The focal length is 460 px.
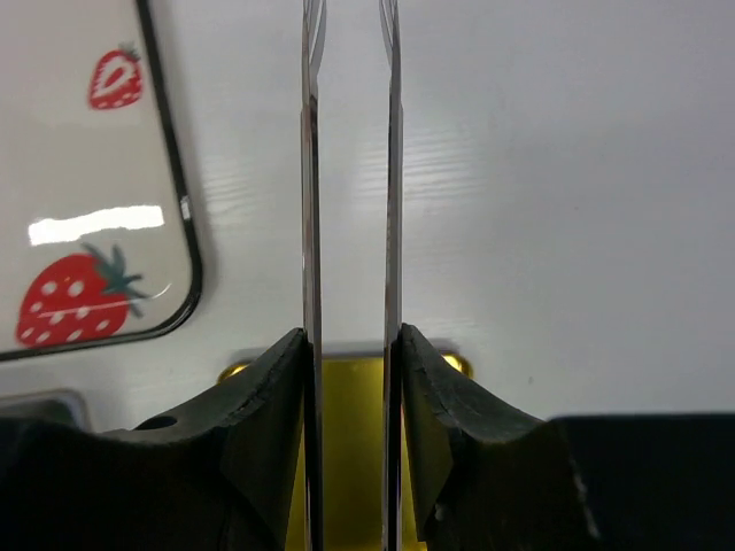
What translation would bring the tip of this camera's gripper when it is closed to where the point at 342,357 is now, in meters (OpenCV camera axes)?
(-0.014, 0.036, 0.168)

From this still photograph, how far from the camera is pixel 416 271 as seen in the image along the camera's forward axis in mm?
311

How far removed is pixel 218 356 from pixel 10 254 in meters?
0.14

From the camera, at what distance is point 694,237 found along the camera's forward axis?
0.32 meters

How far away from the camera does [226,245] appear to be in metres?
0.30

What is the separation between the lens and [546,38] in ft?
0.96

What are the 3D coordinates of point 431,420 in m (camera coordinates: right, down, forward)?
(0.010, 0.024, 0.077)

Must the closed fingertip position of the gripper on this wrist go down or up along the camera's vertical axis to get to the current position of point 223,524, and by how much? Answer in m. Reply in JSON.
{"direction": "down", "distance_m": 0.017}

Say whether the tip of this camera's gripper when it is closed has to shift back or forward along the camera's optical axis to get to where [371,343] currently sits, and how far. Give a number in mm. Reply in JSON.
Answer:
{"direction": "forward", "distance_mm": 168}

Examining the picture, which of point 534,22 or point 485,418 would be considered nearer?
point 485,418

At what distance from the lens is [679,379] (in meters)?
0.34

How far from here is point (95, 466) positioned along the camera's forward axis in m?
0.04

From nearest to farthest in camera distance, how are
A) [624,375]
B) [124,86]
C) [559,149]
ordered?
[124,86] → [559,149] → [624,375]

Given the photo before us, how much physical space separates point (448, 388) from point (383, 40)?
0.846 ft

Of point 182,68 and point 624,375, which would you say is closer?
point 182,68

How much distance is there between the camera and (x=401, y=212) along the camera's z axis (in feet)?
0.99

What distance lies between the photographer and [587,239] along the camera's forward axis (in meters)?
0.32

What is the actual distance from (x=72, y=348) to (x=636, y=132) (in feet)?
1.31

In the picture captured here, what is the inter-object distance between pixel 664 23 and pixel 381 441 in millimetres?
343

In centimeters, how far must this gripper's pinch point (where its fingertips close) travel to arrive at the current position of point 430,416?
7.2

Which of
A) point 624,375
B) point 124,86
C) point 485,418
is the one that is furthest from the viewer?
point 624,375

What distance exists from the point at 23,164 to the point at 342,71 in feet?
0.67

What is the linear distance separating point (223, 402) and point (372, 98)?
248mm

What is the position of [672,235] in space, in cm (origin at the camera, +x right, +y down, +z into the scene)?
(21.7, -3.1, 32.2)

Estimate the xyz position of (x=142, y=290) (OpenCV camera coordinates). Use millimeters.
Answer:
(-148, 8, 294)

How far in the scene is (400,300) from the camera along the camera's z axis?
31.0 centimetres
